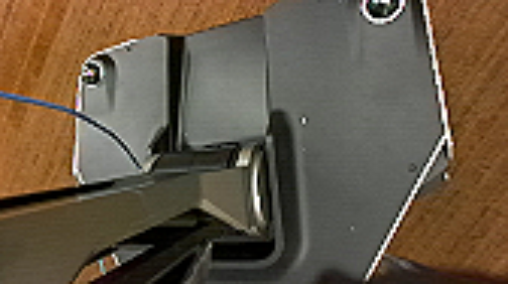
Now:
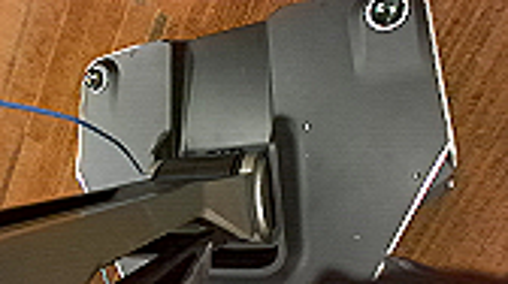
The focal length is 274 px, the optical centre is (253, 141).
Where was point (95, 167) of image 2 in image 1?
[92, 161]
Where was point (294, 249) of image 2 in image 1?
[291, 242]
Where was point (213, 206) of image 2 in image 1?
[209, 197]
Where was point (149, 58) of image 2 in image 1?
[146, 53]
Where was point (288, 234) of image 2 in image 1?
[285, 227]
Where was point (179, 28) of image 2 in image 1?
[176, 22]
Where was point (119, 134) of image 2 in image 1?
[117, 128]
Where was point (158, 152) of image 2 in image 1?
[155, 146]
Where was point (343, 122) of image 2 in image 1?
[339, 115]
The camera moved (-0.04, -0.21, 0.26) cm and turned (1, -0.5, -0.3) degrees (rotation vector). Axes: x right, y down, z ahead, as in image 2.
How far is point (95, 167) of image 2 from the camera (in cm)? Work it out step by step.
In image 1: (92, 161)
Lens distortion: small
With the camera's turn undone = (92, 161) rotated by (-1, 0.5, 0.3) degrees = (95, 165)
Parallax in y = 165 - 167 = -2 px, too small to triangulate
Depth by eye ≈ 54.5 cm
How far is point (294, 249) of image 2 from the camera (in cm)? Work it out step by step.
In image 1: (291, 242)
Lens distortion: small
With the camera's turn undone = (291, 242) rotated by (-1, 0.5, 0.3) degrees = (293, 248)
Parallax in x = 293 - 294 = -1 px, too small to triangulate
Depth by eye ≈ 38.8 cm
